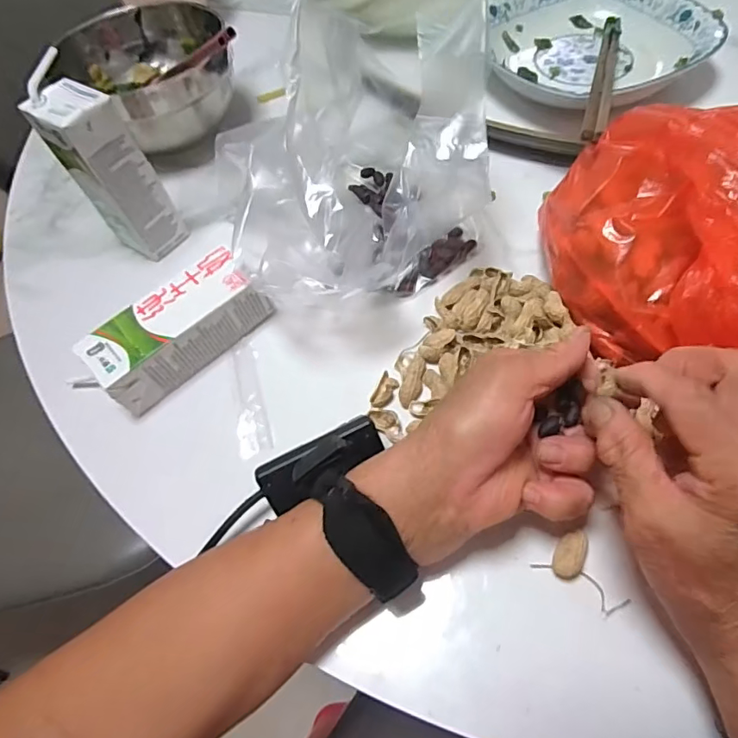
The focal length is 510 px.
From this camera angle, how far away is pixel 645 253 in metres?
0.271

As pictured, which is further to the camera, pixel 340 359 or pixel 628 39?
pixel 628 39

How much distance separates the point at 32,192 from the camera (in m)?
0.502

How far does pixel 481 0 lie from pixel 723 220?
180mm

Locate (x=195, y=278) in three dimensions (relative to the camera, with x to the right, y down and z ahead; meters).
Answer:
(-0.117, -0.062, 0.357)

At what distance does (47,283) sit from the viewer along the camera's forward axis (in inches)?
17.00

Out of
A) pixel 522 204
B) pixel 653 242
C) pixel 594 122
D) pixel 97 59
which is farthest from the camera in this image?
pixel 97 59

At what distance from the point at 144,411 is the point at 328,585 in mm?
189

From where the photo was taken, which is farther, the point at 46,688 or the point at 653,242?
the point at 653,242

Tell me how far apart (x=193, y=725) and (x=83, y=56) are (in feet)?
1.814

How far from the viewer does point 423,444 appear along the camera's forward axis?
234 millimetres

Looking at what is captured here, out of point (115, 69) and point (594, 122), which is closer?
point (594, 122)

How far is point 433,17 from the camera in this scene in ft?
0.883

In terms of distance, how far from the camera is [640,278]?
27.1cm

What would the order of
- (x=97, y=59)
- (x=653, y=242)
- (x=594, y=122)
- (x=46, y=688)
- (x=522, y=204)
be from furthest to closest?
(x=97, y=59) > (x=522, y=204) > (x=594, y=122) > (x=653, y=242) > (x=46, y=688)

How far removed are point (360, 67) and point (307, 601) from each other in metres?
0.434

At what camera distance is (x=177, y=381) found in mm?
358

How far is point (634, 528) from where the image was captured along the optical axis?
19.7 centimetres

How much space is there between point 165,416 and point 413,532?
0.645ft

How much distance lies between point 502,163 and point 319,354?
24.3 centimetres

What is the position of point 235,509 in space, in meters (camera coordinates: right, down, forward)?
(-0.072, 0.078, 0.290)

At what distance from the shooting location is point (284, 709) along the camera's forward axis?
84.4 cm

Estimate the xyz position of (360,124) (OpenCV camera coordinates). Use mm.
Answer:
(-6, -216, 445)
